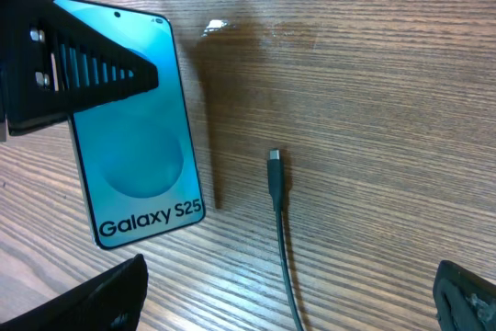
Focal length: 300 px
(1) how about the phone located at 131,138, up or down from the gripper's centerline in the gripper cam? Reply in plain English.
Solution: The answer is up.
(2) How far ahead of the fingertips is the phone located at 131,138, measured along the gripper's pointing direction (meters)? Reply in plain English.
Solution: That'd be 0.098 m.
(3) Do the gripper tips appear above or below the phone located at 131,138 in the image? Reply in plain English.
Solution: The gripper tips appear below the phone located at 131,138 in the image.
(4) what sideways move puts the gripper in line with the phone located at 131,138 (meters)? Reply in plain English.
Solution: Maybe 0.097 m to the left.
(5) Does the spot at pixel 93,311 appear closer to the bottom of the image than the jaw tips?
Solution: Yes.
